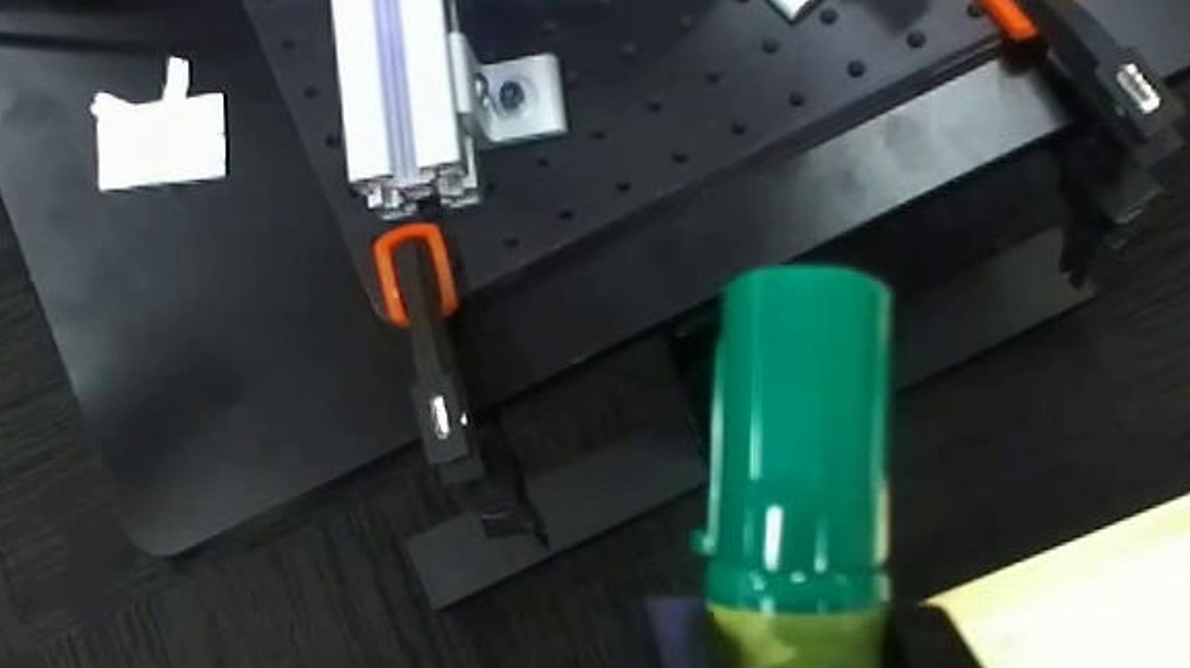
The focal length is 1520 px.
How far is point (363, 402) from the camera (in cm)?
62.5
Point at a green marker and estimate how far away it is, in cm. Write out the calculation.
Location: (793, 540)
Edges: (708, 603), (886, 605)
Span in pixels = sqrt((886 - 708)**2 + (605 - 603)**2) = 178 px
True span ~ 1.9 cm
Distance = focal length * true span / span in pixels = 1520 * 1.9 / 178 = 16.2 cm
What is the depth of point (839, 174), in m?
0.604
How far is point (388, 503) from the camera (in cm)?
136.8
